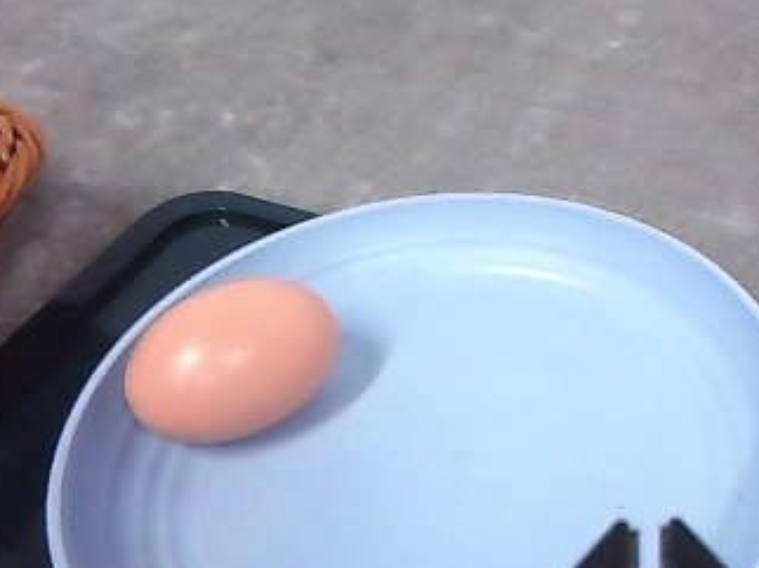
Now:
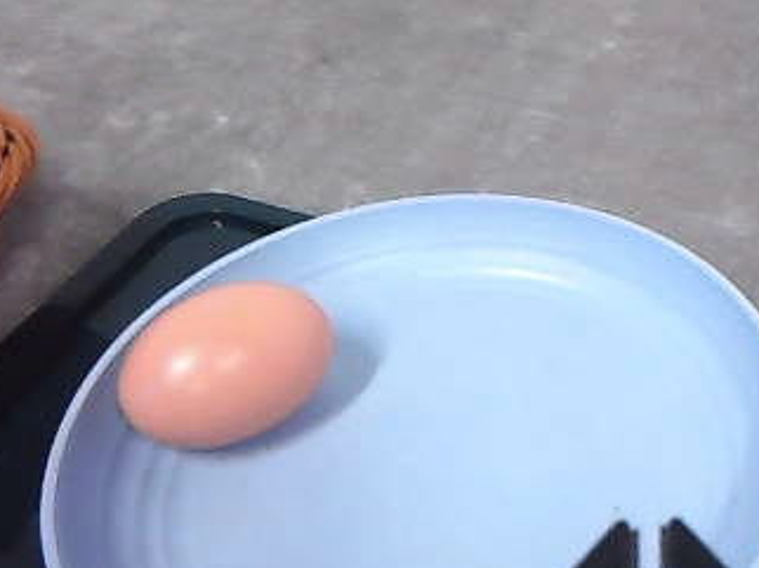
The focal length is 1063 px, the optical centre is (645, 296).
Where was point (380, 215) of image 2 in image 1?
[385, 213]
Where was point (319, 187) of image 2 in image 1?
[324, 185]
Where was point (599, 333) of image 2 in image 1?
[604, 331]
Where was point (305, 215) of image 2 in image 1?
[310, 213]
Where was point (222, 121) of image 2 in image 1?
[228, 119]
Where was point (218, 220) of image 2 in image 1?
[223, 218]
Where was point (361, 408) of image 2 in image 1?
[366, 406]
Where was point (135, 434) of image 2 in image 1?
[141, 430]
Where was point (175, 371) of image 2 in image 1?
[181, 367]
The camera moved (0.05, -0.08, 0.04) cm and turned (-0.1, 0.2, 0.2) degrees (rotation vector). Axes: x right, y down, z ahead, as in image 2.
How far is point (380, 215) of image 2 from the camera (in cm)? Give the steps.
Match in image 1: (385, 213)
Lens distortion: small
Corrected for the turn = (385, 213) rotated by (0.1, -0.2, -0.2) degrees = (381, 212)
Shift in y = 212 - 215 = -3 px, too small to triangulate
Depth ≈ 35.8 cm
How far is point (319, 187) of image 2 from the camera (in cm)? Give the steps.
Match in image 1: (324, 185)
Lens distortion: small
Corrected for the turn = (324, 185) rotated by (0.1, -0.2, -0.2) degrees = (319, 184)
Shift in y = 184 - 187 = -3 px, too small to triangulate
Depth ≈ 41.6 cm
